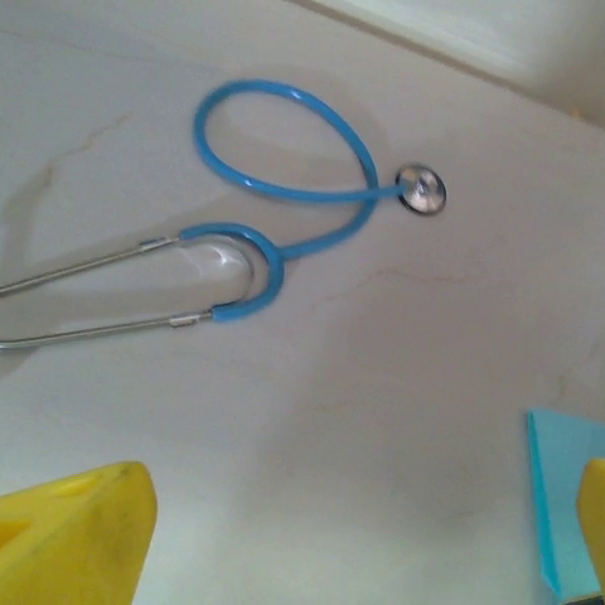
To center on the blue-tubed stethoscope seen at column 420, row 188, the arm must translate right.
In camera coordinates, the blue-tubed stethoscope seen at column 420, row 188 has a depth of 0.404 meters.
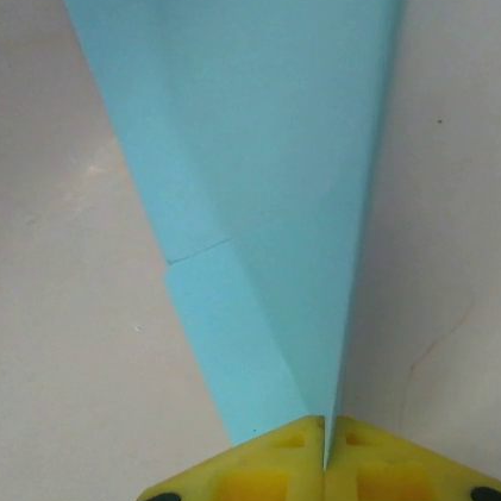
To center on the paper seen at column 242, row 89, the arm must translate left.
In camera coordinates, the paper seen at column 242, row 89 has a depth of 0.107 meters.
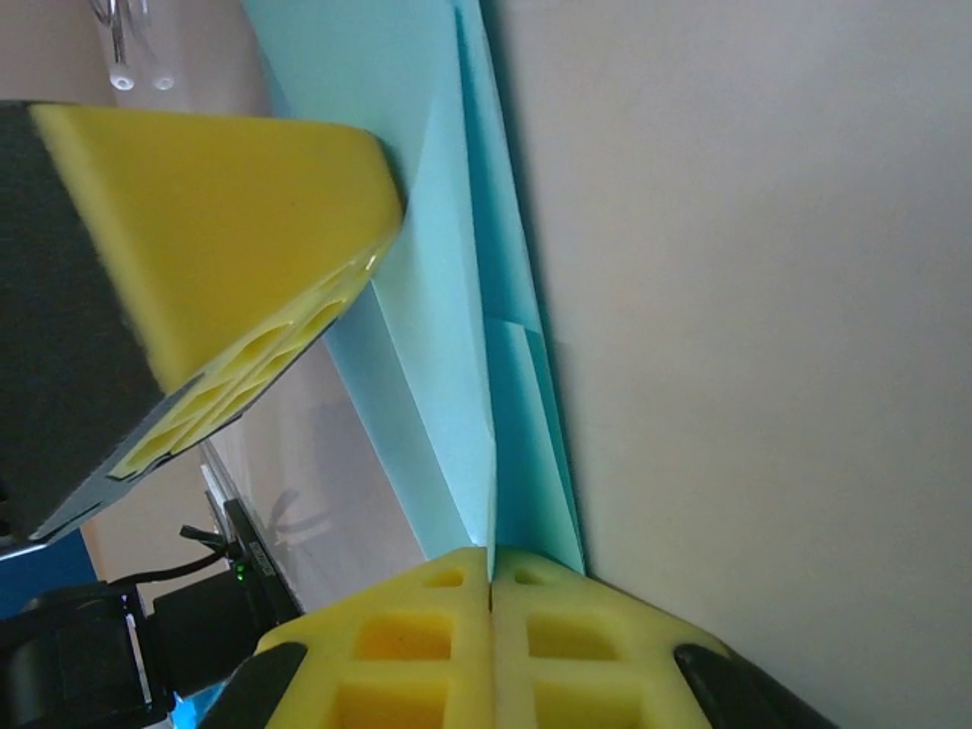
To center on the stethoscope seen at column 123, row 22, the arm must translate left.
In camera coordinates, the stethoscope seen at column 123, row 22 has a depth of 0.328 meters.
